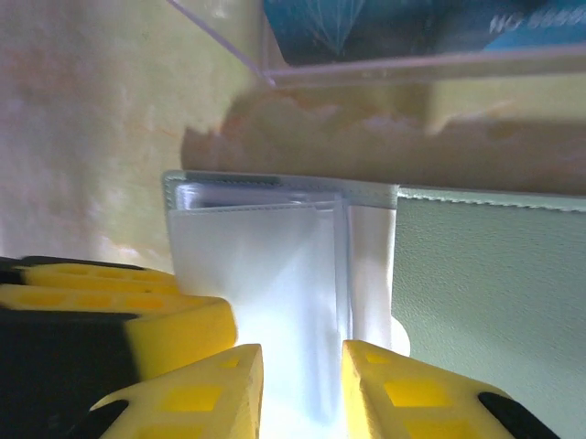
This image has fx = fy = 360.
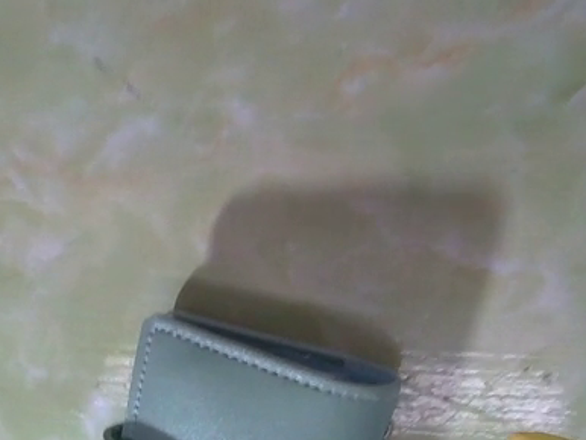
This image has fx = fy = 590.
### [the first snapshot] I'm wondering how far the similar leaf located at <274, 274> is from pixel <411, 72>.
0.075 m.

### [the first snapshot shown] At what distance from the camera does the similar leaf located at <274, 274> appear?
0.121 m.

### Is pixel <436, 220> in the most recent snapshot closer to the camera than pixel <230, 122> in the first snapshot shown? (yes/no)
No.

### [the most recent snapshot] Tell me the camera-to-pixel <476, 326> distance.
0.168 m.

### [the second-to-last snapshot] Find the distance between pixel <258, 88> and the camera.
0.126 m.

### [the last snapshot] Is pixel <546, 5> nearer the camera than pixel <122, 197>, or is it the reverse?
Pixel <546, 5>.

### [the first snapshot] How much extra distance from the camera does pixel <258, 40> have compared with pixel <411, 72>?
0.022 m.

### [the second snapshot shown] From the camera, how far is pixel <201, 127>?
0.173 m.

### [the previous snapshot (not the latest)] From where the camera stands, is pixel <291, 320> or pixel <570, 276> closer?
Pixel <570, 276>.

